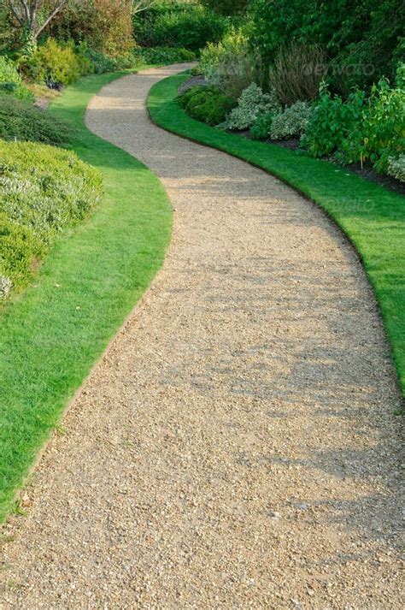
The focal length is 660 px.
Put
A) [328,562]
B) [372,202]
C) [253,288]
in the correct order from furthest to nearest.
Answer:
1. [372,202]
2. [253,288]
3. [328,562]

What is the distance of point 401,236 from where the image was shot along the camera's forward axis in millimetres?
7926

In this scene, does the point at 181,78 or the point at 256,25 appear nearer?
the point at 256,25

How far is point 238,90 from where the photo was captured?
1616 centimetres

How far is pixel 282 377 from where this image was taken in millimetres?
5090

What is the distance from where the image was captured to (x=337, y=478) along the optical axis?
3957 millimetres

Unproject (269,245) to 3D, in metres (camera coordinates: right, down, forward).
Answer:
(0.82, -0.73, 8.07)

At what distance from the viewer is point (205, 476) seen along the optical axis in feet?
13.1

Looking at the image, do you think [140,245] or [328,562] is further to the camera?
[140,245]

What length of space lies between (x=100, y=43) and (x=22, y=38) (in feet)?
22.7

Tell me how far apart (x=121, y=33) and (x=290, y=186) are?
952 inches

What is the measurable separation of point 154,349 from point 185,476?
5.70ft

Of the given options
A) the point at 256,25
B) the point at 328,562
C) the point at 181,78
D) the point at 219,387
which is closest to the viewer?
the point at 328,562

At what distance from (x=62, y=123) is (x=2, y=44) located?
1494 centimetres

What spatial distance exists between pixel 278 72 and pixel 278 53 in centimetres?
78

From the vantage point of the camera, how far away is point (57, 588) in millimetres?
3201

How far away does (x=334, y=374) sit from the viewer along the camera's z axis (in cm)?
513

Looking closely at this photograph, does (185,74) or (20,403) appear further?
(185,74)

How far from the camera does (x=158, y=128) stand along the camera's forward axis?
16.4 m

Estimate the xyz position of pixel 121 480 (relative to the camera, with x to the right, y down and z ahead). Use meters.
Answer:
(-0.49, 1.06, 3.96)

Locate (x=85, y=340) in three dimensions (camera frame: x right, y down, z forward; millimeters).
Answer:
(-994, 296, 5559)

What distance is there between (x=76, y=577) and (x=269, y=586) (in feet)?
3.12

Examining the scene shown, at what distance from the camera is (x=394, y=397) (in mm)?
4789
